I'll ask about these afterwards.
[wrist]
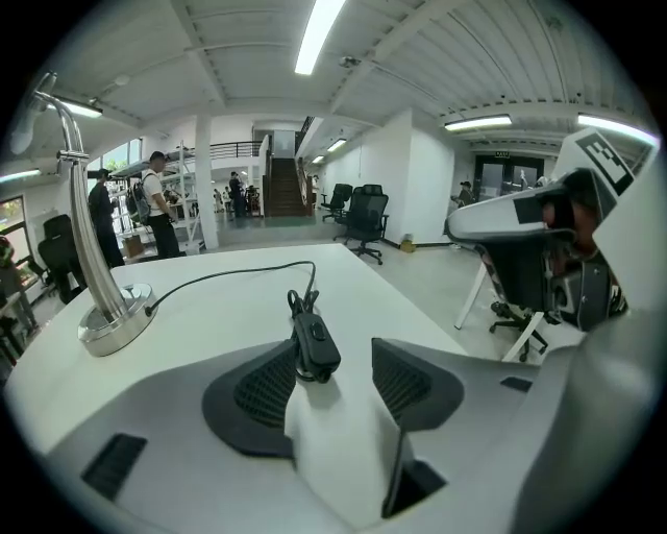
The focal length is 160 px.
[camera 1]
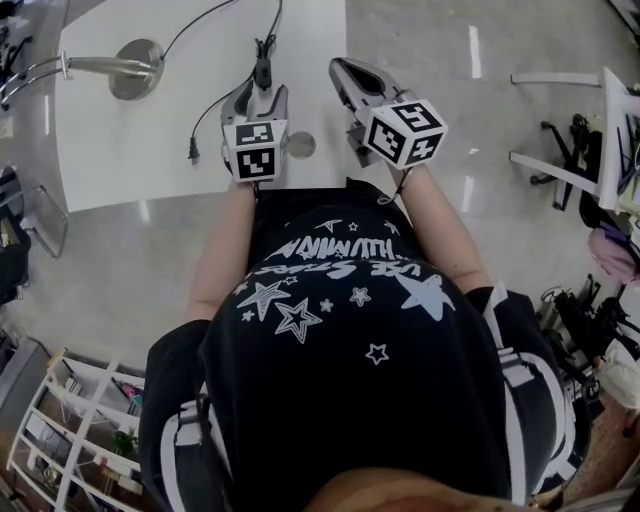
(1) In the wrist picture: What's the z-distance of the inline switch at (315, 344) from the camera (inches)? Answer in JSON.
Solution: {"estimate_in": 4.5}
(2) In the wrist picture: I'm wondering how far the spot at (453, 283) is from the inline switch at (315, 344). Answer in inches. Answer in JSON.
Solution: {"estimate_in": 94.3}
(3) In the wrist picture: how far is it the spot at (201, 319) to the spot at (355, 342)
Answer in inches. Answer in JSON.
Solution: {"estimate_in": 8.1}
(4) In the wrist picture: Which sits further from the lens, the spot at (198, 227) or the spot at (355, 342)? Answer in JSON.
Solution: {"estimate": "spot at (198, 227)"}
